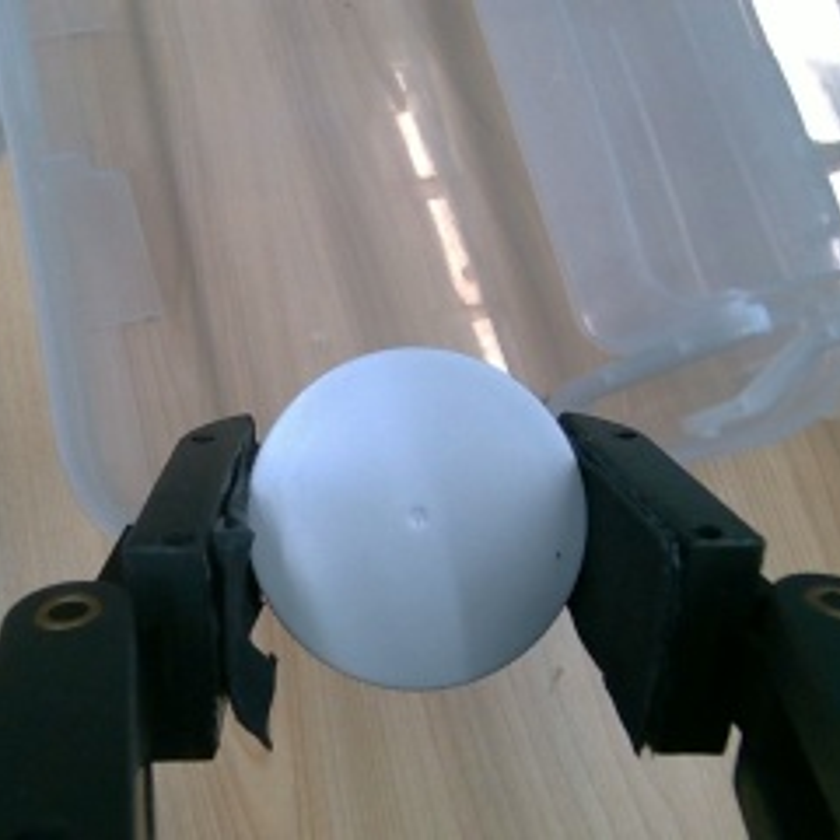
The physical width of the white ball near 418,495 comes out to 3.9 cm.
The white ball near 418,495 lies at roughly 8.7 cm from the camera.
